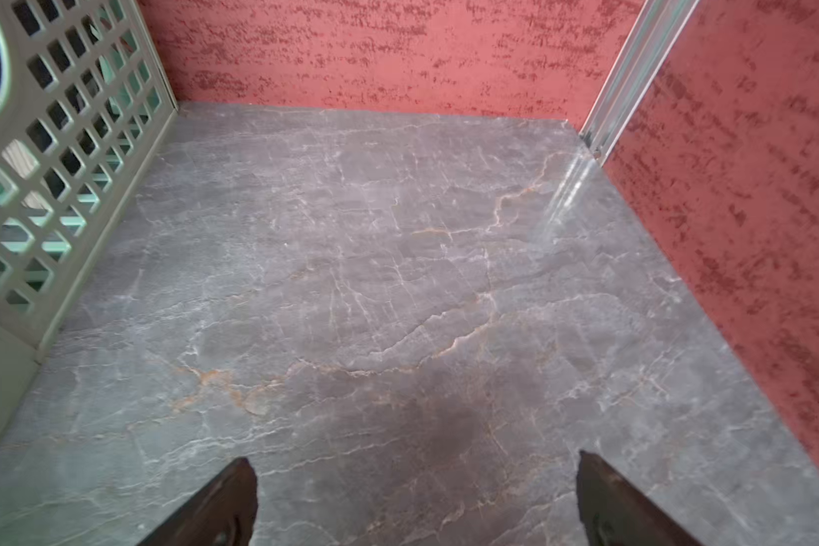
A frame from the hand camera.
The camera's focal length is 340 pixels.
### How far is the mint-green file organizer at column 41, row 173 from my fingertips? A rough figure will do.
Around 25cm to the mint-green file organizer at column 41, row 173.

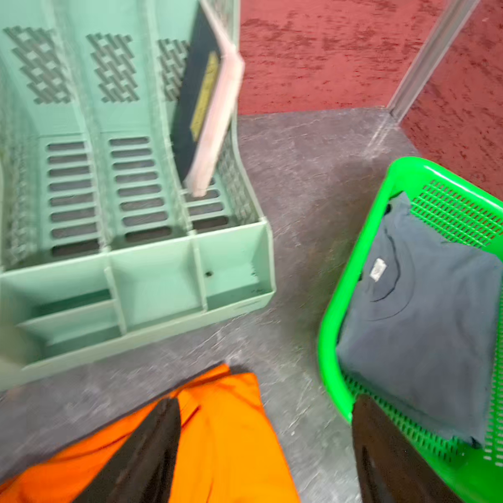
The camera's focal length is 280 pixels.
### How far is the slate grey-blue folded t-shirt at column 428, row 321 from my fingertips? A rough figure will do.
Around 36cm to the slate grey-blue folded t-shirt at column 428, row 321.

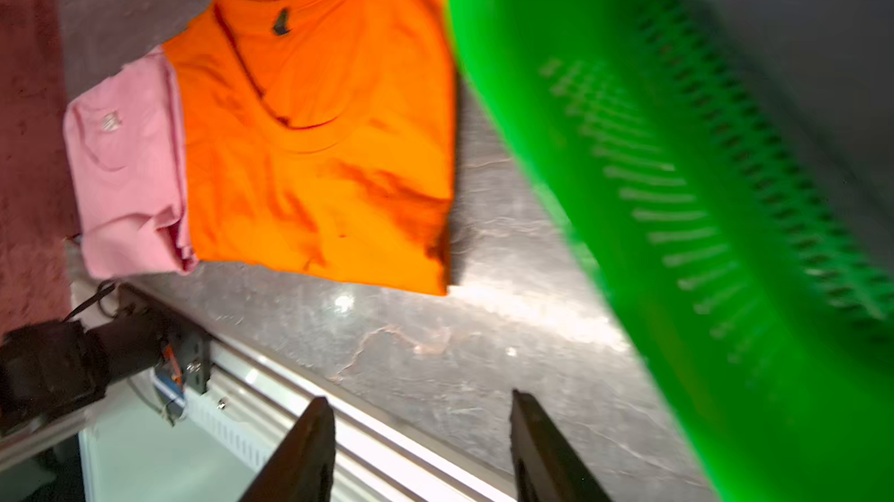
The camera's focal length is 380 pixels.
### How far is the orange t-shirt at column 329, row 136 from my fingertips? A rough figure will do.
Around 20cm to the orange t-shirt.

